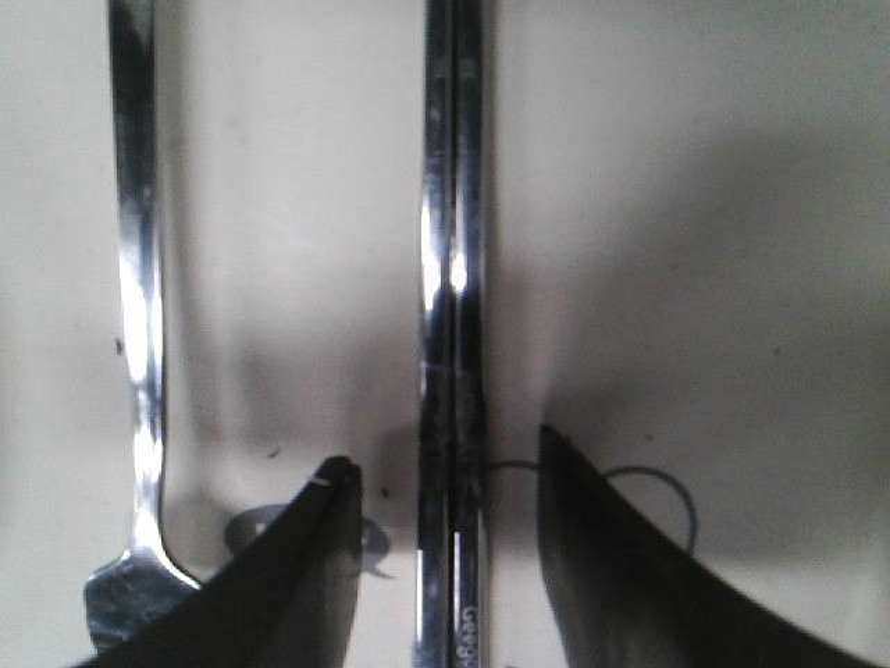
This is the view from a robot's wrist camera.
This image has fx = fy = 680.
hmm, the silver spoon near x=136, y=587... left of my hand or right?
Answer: left
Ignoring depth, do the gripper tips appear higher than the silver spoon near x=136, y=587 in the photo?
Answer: yes
